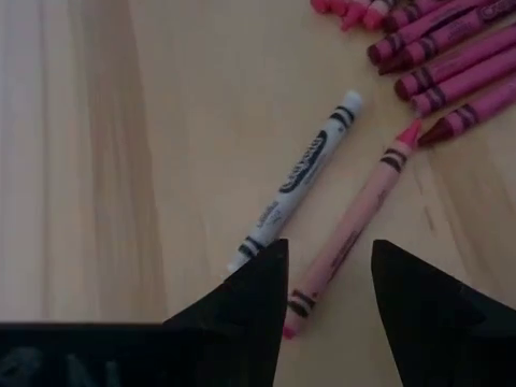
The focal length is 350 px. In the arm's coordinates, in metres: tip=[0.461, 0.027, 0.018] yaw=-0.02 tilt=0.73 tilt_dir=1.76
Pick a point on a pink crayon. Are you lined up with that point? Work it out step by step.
Pink crayon: at (348, 225)
Spot straight below the gripper: (338, 264)
Error right in the image: about 0.004 m
Error up in the image: about 0.014 m
Image right, in the arm's axes = (cos(yaw), sin(yaw)) = (cos(-0.02), sin(-0.02)) = (1.000, -0.020)
Image up, in the arm's axes = (-sin(yaw), cos(yaw)) = (0.020, 1.000)
Move = error right * image right + error up * image up = 0.004 * (1.000, -0.020) + 0.014 * (0.020, 1.000) = (0.004, 0.014) m
Goal = tip + move = (0.461, 0.027) + (0.004, 0.014) = (0.465, 0.041) m
Distance to move = sqrt(0.004^2 + 0.014^2) = 0.015 m
Lined up (within 0.02 m)? 0.015 < 0.02, so yes
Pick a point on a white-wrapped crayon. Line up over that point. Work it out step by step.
White-wrapped crayon: at (295, 176)
Spot straight below the gripper: (338, 264)
Error right in the image: about -0.015 m
Error up in the image: about 0.032 m
Image right, in the arm's axes = (cos(yaw), sin(yaw)) = (cos(-0.02), sin(-0.02)) = (1.000, -0.020)
Image up, in the arm's axes = (-sin(yaw), cos(yaw)) = (0.020, 1.000)
Move = error right * image right + error up * image up = -0.015 * (1.000, -0.020) + 0.032 * (0.020, 1.000) = (-0.014, 0.032) m
Goal = tip + move = (0.461, 0.027) + (-0.014, 0.032) = (0.447, 0.059) m
Distance to move = sqrt((-0.014)^2 + 0.032^2) = 0.035 m
Lined up before the move (within 0.02 m)? 0.035 >= 0.02, so no
